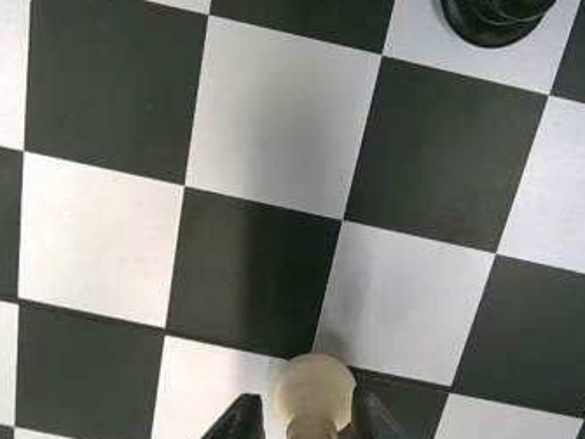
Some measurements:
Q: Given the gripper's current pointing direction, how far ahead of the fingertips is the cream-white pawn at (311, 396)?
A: 6 mm
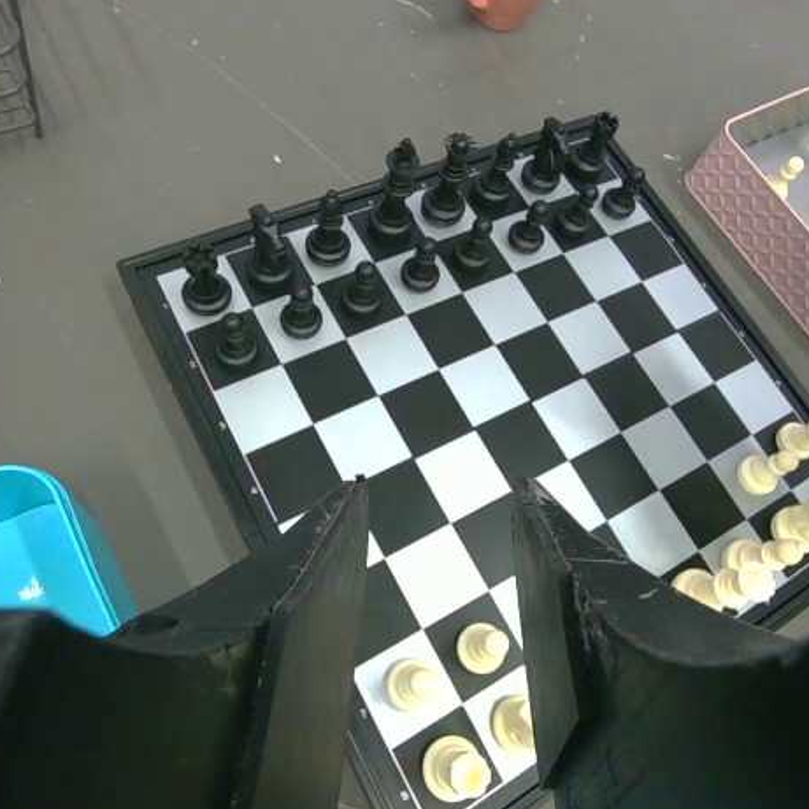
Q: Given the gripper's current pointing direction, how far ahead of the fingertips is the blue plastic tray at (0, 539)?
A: 65 mm
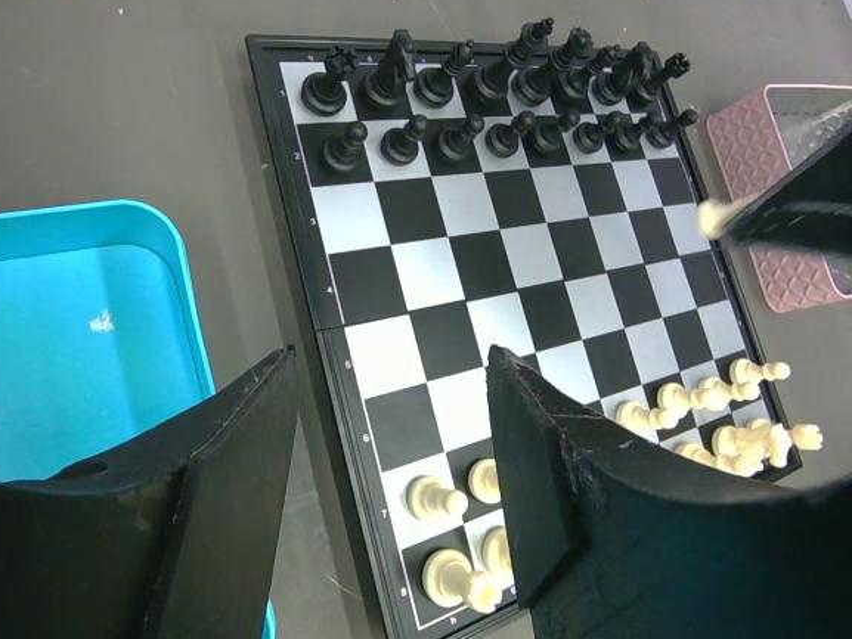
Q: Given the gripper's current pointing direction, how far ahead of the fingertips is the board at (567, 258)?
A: 157 mm
